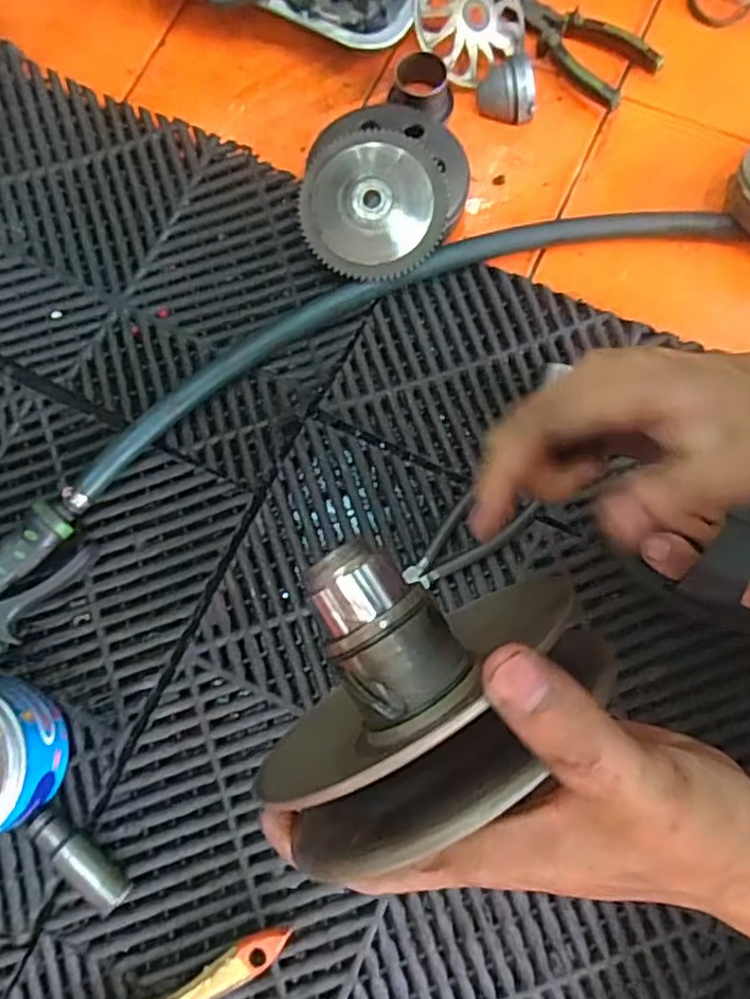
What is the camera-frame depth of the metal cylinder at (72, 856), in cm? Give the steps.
Edge pixels: (35, 817), (121, 904)
Real size parallel to the image plane ≈ 8.4 cm
Apparent size = √((121 - 35)² + (904 - 817)²) = 122 px
Focal length ≈ 680 px
Depth = focal length × real size / apparent size = 680 × 8.4 / 122 = 46.8 cm
